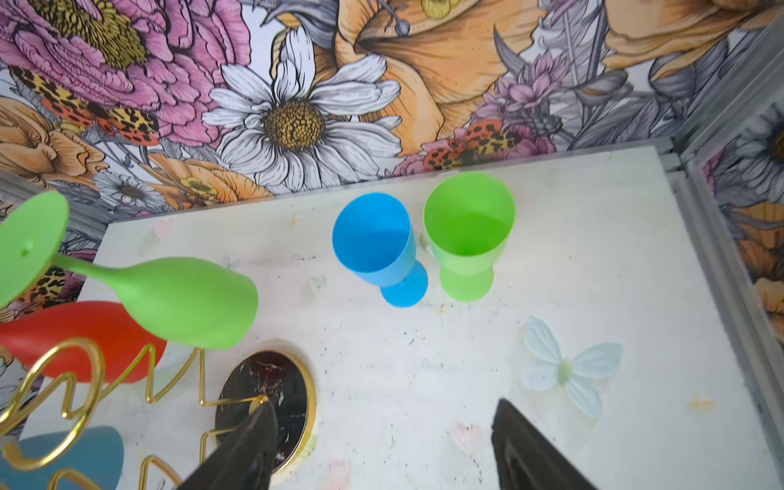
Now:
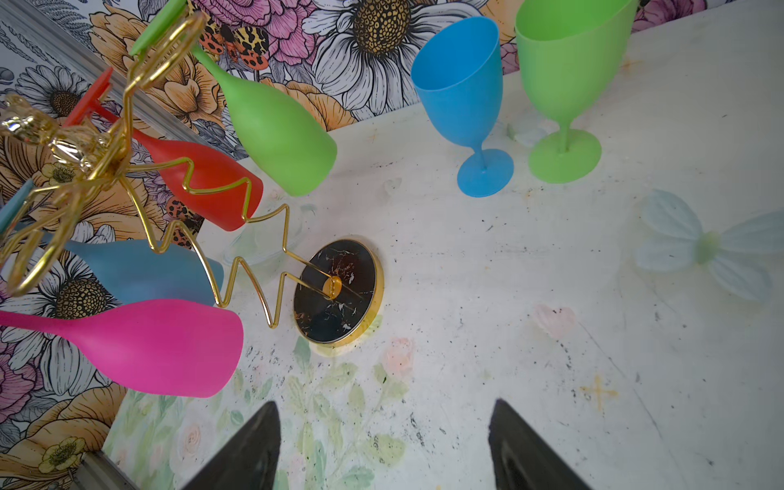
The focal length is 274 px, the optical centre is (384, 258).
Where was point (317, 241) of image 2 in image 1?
[238, 350]
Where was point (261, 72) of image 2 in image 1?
[150, 148]
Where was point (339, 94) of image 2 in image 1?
[251, 174]
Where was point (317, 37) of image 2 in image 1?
[222, 128]
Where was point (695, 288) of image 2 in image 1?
[558, 405]
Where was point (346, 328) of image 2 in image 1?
[279, 459]
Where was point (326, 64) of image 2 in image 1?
[233, 150]
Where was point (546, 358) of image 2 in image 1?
[463, 474]
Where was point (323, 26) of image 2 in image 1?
[228, 121]
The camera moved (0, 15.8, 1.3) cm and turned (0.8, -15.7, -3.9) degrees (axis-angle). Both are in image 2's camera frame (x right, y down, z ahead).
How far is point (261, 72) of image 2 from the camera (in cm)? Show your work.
Same point in image 1: (150, 148)
Lens distortion: small, but non-square pixels can throw off triangulation
Depth ≈ 55.3 cm
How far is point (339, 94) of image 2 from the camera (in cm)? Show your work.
Same point in image 1: (251, 174)
Lens distortion: small, but non-square pixels can throw off triangulation
Depth ≈ 56.0 cm
